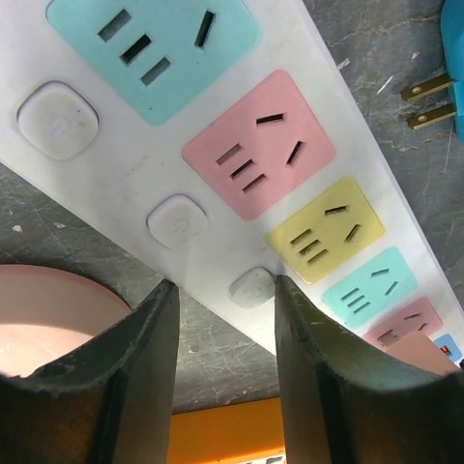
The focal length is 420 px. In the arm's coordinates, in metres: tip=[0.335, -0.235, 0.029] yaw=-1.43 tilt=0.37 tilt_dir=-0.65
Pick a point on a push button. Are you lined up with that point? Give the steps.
Push button: at (253, 286)
Spot straight below the gripper: (225, 285)
Offset right in the picture ≈ 0.008 m
Offset up in the picture ≈ 0.003 m
Picture right, in the arm's axes = (cos(yaw), sin(yaw)) = (cos(-1.43), sin(-1.43)) = (0.140, -0.990)
Picture up, in the arm's axes = (-sin(yaw), cos(yaw)) = (0.990, 0.140)
Move = offset right × picture right + offset up × picture up = 0.008 × (0.140, -0.990) + 0.003 × (0.990, 0.140) = (0.004, -0.007) m
Goal = tip + move = (0.335, -0.235) + (0.004, -0.007) = (0.339, -0.242) m
Distance to move = √(0.004² + (-0.007)²) = 0.008 m
Lined up (within 0.02 m)? 0.008 < 0.02, so yes
